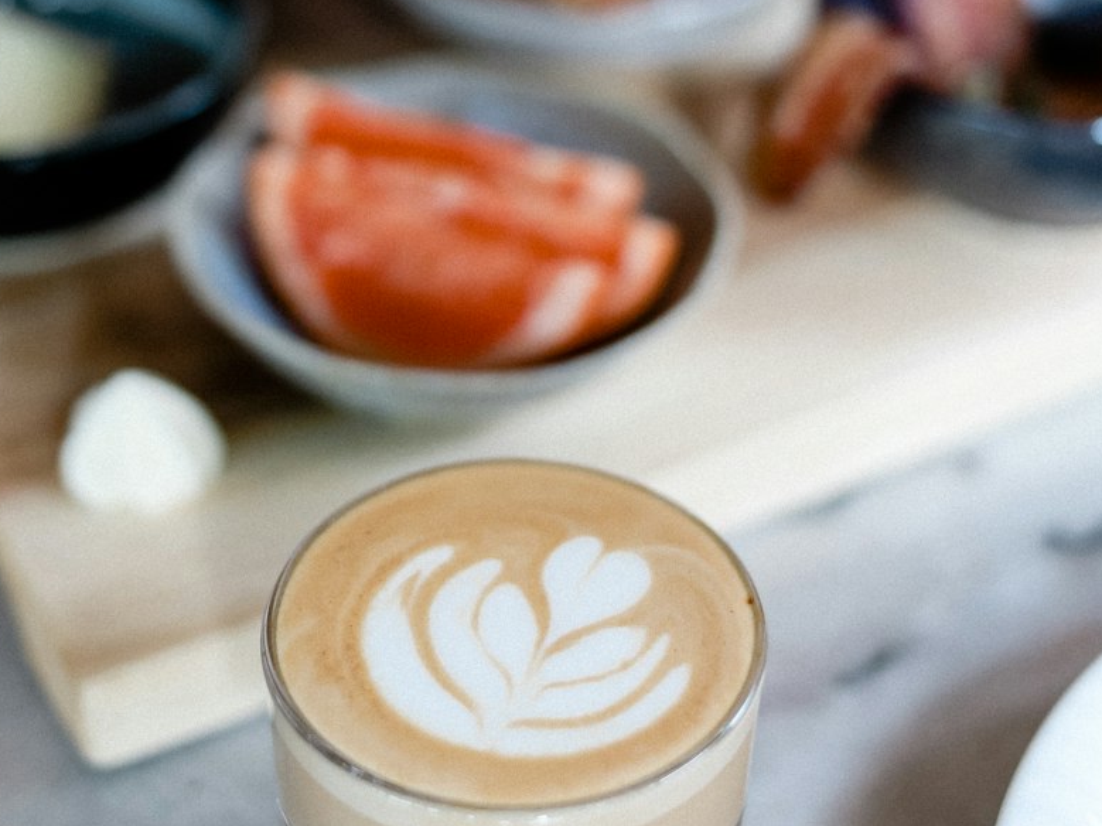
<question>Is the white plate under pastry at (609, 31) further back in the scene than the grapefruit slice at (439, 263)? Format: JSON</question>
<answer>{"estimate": true}</answer>
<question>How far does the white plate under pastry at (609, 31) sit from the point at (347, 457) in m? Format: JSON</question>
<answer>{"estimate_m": 0.160}</answer>
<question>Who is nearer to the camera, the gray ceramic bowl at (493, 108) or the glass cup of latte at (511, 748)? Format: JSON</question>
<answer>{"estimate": "glass cup of latte"}</answer>
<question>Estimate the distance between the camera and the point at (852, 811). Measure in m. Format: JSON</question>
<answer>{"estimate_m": 0.497}</answer>
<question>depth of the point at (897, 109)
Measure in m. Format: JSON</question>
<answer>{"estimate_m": 0.605}</answer>
